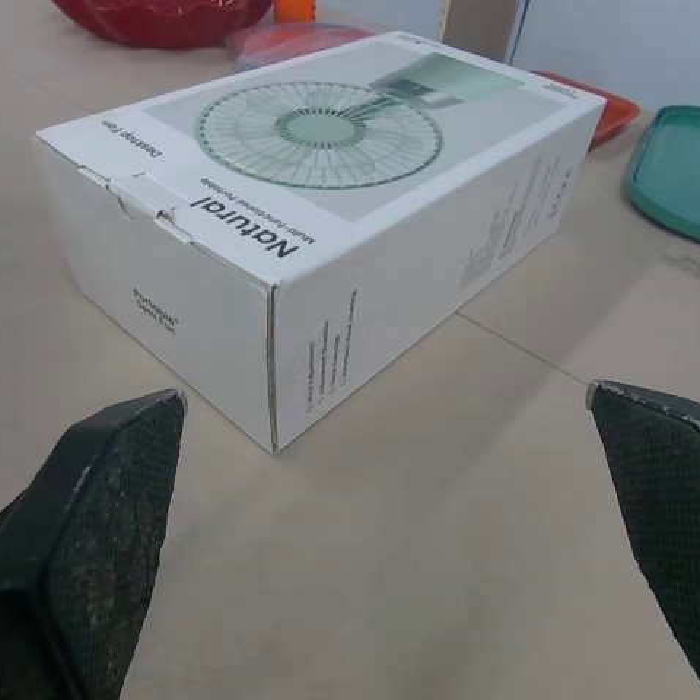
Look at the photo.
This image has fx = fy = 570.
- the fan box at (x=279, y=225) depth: 20.3 cm
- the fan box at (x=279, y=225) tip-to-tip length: 27.2 cm
